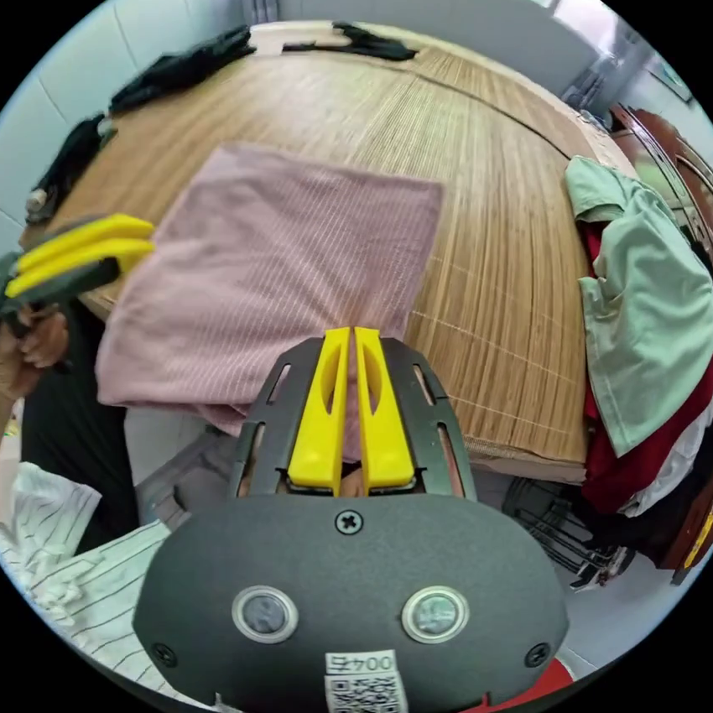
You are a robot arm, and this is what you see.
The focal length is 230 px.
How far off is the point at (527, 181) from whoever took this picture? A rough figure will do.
34 cm
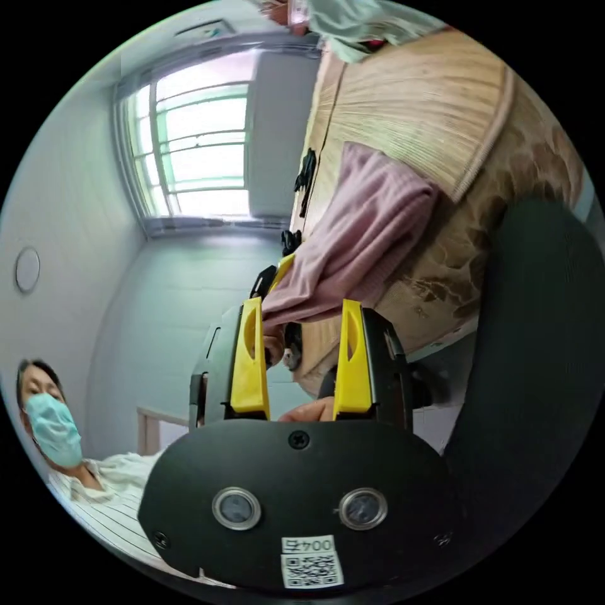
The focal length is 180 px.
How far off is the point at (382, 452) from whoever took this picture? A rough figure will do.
4 cm
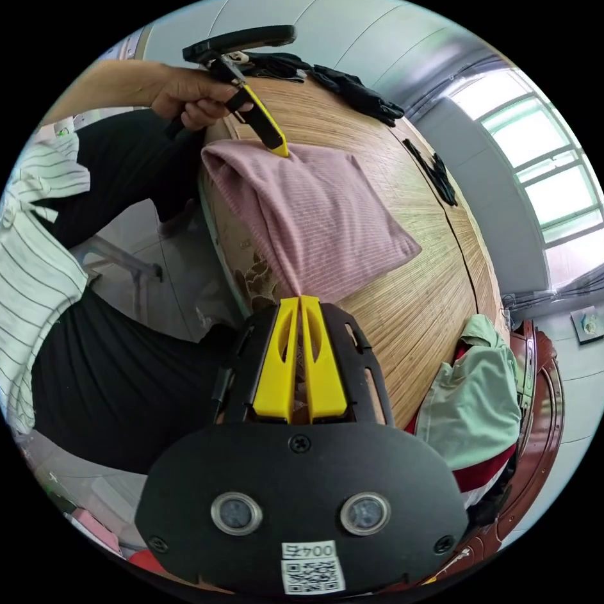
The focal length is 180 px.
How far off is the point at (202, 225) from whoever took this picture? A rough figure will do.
90 cm
